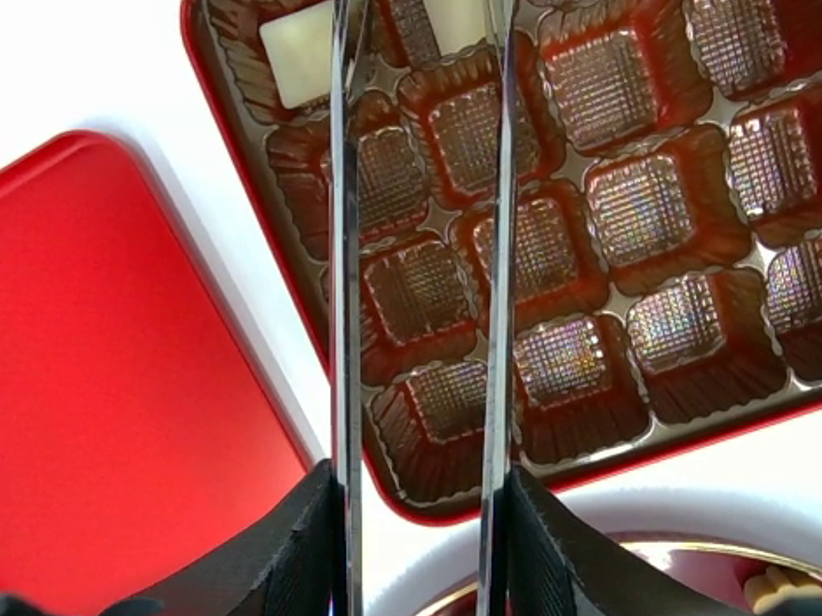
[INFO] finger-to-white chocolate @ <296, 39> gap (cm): 16.0
